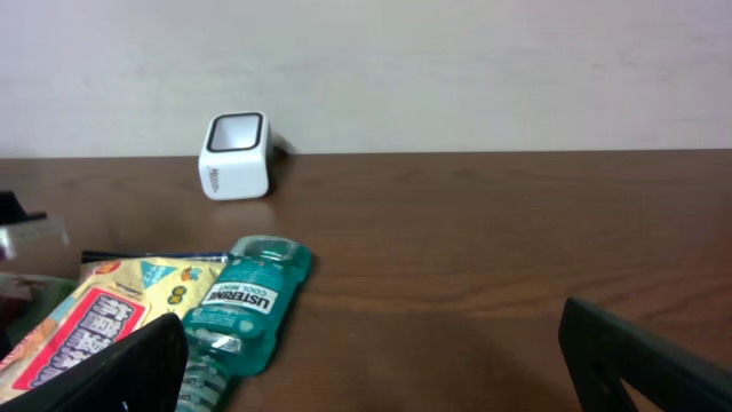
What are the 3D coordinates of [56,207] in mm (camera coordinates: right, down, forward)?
(-431, 5, 517)

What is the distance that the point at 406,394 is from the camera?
0.26m

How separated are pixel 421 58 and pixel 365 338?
1.307 ft

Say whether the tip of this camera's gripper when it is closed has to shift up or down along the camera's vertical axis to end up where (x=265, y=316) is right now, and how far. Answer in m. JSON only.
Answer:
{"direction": "down", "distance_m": 0.050}

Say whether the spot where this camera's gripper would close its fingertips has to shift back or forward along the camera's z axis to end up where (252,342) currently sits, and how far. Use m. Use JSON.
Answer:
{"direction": "forward", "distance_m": 0.170}

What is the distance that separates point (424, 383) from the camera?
0.26m

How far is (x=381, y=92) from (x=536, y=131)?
0.806 feet

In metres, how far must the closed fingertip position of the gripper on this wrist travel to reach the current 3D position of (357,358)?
0.21

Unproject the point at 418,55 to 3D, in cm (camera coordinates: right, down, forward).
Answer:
(7.9, -21.2, 52.7)

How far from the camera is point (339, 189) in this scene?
20.45 inches

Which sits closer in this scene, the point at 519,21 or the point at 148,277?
the point at 148,277

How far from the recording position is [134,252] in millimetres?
416

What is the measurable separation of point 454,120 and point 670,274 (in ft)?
1.09

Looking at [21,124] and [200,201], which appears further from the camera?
[21,124]

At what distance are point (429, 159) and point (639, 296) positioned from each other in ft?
1.10

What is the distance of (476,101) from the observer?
21.75 inches

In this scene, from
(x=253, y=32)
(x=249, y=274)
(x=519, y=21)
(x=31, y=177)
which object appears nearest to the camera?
(x=249, y=274)

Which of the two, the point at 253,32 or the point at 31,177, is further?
the point at 31,177

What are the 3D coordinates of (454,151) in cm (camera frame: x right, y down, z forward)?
(14.8, -8.5, 59.9)

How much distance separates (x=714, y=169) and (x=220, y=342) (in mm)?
653

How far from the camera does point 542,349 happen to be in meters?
0.28

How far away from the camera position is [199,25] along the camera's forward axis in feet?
1.75

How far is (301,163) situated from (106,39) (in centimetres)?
34.6

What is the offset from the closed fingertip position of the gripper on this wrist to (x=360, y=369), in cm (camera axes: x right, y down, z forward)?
(-0.1, 8.8, 18.1)

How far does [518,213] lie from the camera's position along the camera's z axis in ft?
1.45

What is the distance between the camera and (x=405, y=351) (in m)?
0.29

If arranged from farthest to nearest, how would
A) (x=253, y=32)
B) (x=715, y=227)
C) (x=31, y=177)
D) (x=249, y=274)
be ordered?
(x=31, y=177) > (x=253, y=32) > (x=715, y=227) > (x=249, y=274)
